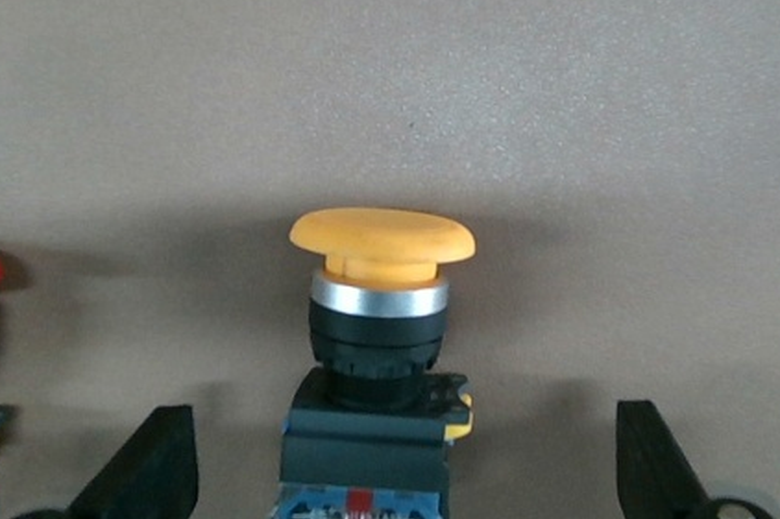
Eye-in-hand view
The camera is seven inches above the table.
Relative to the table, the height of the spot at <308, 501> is one inch.
